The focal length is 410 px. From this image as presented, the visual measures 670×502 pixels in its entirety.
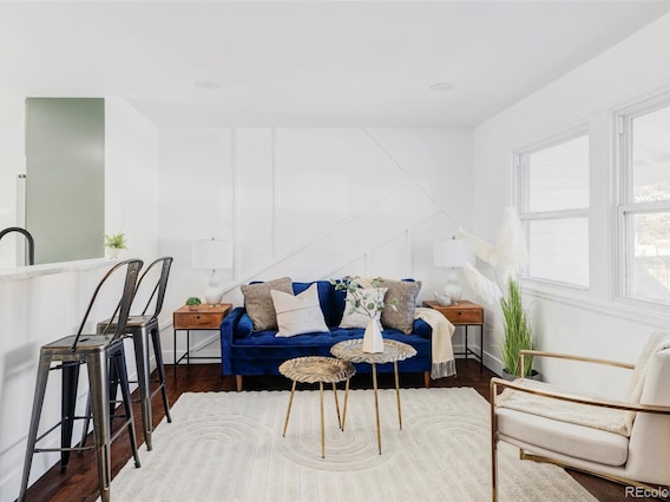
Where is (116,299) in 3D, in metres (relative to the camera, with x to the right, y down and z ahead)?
(-1.84, 0.41, 3.38)

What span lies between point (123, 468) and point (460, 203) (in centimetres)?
404

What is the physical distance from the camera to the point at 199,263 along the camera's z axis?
4024 millimetres

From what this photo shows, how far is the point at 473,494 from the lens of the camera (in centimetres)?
214

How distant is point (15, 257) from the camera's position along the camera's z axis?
13.4 feet

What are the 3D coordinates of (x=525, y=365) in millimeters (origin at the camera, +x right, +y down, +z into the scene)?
(1566, 947, 3396)

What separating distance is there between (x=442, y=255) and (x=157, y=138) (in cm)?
334

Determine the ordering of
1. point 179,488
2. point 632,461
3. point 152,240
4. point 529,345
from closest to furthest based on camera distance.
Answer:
point 632,461
point 179,488
point 529,345
point 152,240

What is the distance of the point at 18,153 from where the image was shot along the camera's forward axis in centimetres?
431

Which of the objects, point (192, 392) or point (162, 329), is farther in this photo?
point (162, 329)

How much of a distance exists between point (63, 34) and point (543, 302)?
155 inches

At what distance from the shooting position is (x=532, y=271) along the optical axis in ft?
12.6

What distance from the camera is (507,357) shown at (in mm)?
3481

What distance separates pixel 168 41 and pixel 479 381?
12.2ft

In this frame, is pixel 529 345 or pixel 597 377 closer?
pixel 597 377

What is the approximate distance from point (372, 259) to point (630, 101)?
8.91 feet

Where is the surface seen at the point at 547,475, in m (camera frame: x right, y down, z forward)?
(1.20, 1.26, 2.32)

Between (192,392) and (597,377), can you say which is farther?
(192,392)

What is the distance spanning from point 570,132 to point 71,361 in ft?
12.0

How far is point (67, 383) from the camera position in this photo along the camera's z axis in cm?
228

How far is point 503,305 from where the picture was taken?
3.55 metres

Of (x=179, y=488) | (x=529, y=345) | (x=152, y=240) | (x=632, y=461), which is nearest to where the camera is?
(x=632, y=461)

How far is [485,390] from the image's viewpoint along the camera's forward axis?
3.61 metres
